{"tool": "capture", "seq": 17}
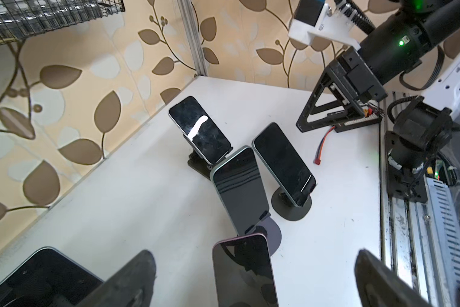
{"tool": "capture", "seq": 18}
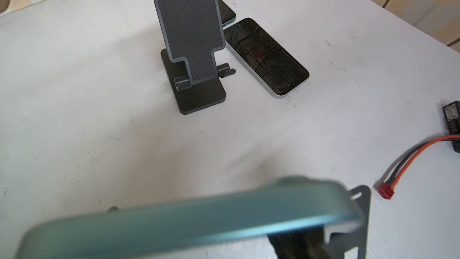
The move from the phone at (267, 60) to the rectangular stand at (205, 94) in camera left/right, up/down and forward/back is 9.8 cm to the left, 5.1 cm down and 3.0 cm back.
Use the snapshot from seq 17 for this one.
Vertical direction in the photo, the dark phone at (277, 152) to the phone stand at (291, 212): down.
